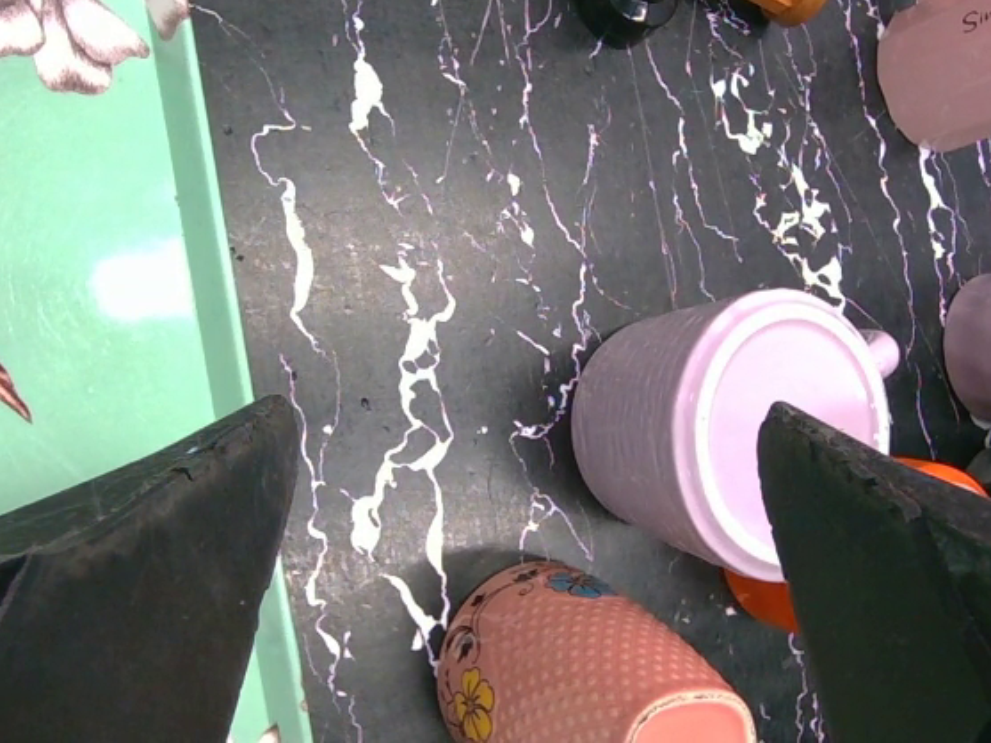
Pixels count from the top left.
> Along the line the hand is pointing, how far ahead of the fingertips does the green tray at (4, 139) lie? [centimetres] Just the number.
11
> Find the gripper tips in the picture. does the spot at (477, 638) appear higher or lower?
lower
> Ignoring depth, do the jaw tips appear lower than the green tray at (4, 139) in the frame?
yes
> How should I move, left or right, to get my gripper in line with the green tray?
left
